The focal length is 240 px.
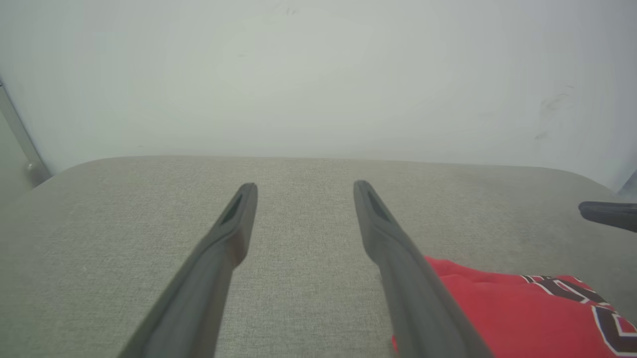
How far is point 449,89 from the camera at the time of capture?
2.041 feet

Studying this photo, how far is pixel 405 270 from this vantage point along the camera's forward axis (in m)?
0.066

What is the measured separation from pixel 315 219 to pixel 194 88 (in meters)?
0.466

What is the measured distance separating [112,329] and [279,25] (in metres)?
0.560

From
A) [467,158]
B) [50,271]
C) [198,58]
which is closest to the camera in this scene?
[50,271]

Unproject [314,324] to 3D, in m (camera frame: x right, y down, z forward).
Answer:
(-0.002, 0.134, 0.208)

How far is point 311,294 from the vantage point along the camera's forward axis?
0.231 m

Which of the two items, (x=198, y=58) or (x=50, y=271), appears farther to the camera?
(x=198, y=58)

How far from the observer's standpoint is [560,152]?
752 millimetres

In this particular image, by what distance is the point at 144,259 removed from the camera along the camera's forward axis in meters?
0.248

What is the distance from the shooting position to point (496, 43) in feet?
1.883

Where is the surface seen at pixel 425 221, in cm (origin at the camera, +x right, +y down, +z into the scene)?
(14.7, 6.9, 32.9)

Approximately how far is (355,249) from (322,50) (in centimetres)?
45.6

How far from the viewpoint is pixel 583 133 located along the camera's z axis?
722mm

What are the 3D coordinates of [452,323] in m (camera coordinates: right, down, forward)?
(0.030, 0.034, 0.053)

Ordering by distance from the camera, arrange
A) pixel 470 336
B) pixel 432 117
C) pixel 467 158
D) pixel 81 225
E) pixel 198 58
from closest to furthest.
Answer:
pixel 470 336, pixel 81 225, pixel 198 58, pixel 432 117, pixel 467 158

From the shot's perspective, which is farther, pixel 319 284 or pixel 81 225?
pixel 81 225

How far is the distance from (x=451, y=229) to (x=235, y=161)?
368mm

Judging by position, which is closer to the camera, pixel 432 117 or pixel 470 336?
pixel 470 336

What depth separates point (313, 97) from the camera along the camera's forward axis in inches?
23.90

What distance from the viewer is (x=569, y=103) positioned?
0.668m

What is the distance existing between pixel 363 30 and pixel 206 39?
13.52 inches

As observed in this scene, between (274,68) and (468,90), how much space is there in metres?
0.496
